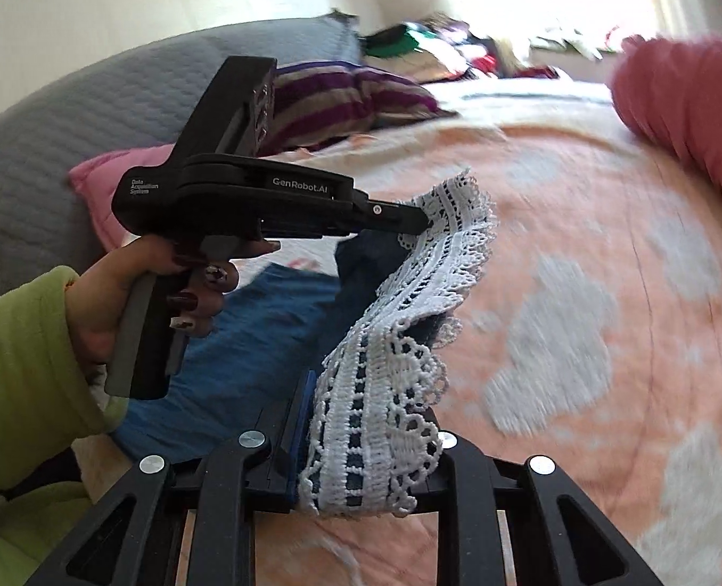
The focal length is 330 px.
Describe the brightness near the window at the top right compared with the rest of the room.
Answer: The window area is very bright and washed out, while the rest of the room is dimmer.
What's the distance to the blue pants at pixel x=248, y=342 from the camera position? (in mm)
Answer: 265 millimeters
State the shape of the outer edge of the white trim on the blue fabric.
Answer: Scalloped, with rounded lobes
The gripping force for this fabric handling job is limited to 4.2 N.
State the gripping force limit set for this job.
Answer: The gripping force limit is 4.2 N.
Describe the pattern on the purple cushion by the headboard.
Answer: It has purple and lighter-coloured stripes.
